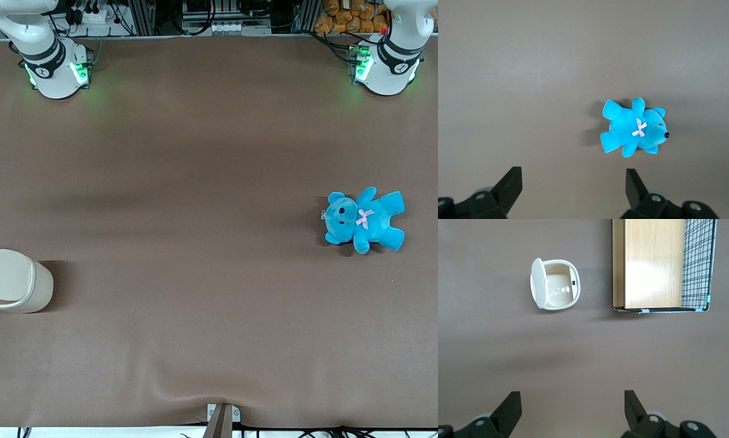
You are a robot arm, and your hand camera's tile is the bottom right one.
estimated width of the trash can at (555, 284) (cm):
13
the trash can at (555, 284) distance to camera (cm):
59
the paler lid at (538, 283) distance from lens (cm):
45
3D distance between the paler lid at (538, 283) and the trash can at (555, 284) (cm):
15
